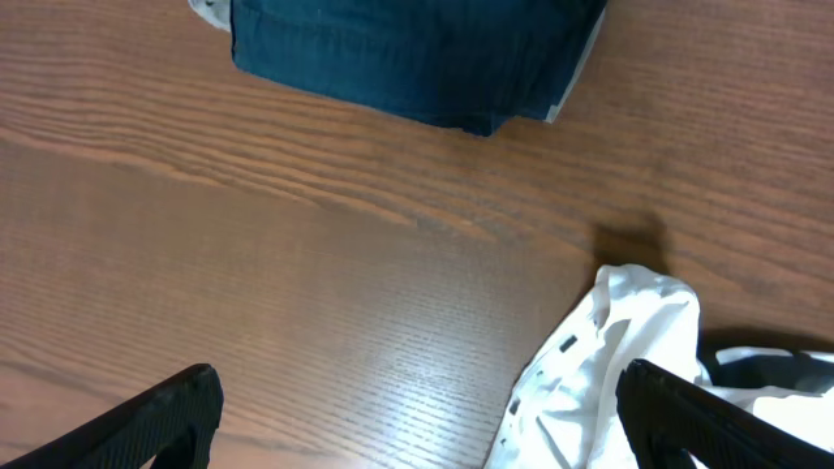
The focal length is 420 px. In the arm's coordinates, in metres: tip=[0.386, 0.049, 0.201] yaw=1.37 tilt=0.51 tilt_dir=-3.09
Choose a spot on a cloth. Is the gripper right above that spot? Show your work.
Cloth: at (461, 64)
Spot straight below the gripper: (459, 293)
Error right in the picture ~ 0.004 m
Error up in the picture ~ 0.137 m
Picture right, in the arm's axes = (cos(yaw), sin(yaw)) = (cos(1.37), sin(1.37)) = (0.199, 0.980)
Picture up, in the arm's axes = (-sin(yaw), cos(yaw)) = (-0.980, 0.199)
Move = error right * picture right + error up * picture up = 0.004 * (0.199, 0.980) + 0.137 * (-0.980, 0.199) = (-0.133, 0.031) m
Goal = tip + move = (0.386, 0.049) + (-0.133, 0.031) = (0.253, 0.080) m
Distance to move = sqrt((-0.133)**2 + 0.031**2) = 0.137 m
Lined up (within 0.02 m)? 0.137 >= 0.02, so no
